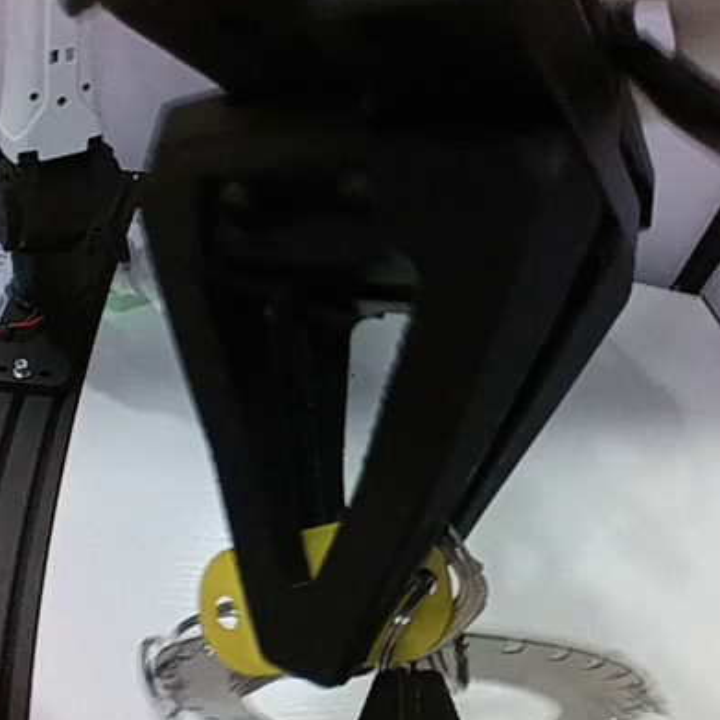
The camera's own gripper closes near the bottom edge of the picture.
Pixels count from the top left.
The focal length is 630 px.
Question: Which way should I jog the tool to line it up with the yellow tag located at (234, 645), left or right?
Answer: Left, as far as I can tell.

